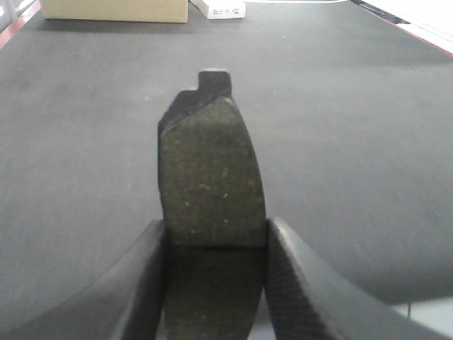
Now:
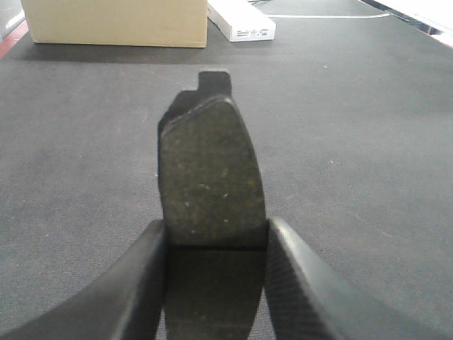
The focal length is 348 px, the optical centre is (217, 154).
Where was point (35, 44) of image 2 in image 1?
[45, 20]
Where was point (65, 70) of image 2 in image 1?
[72, 37]
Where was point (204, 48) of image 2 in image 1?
[185, 23]
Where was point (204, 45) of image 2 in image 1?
[186, 21]
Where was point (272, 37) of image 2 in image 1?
[243, 16]
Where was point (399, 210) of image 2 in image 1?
[315, 117]
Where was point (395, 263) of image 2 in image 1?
[303, 141]
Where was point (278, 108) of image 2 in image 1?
[240, 62]
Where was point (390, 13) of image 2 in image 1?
out of view
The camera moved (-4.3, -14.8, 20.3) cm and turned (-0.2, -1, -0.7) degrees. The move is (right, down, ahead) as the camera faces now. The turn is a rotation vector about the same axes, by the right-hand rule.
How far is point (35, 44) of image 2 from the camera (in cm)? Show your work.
Match in image 1: (45, 20)
Lens distortion: small
With the camera's turn undone = (45, 20) rotated by (0.2, 1, 0.7) degrees = (54, 18)
Disparity in y = 18 − 44 = -26 px
Pixels from centre = 18 − 154 = -136 px
Depth = (focal length × move down − pixels from centre × move ahead) ÷ disparity = (348 × (-14.8) − (-136) × 20.3) ÷ (-26) = (-5150.4 − (-2760.8)) ÷ (-26) = -2389.6 ÷ (-26) = 91.9 cm
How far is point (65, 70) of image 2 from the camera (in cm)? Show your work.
Match in image 1: (72, 37)
Lens distortion: small
With the camera's turn undone = (72, 37) rotated by (0.2, 1, 0.7) degrees = (80, 35)
Disparity in y = 35 − 70 = -35 px
Pixels from centre = 35 − 154 = -119 px
Depth = (focal length × move down − pixels from centre × move ahead) ÷ disparity = (348 × (-14.8) − (-119) × 20.3) ÷ (-35) = (-5150.4 − (-2415.7)) ÷ (-35) = -2734.7 ÷ (-35) = 78.1 cm
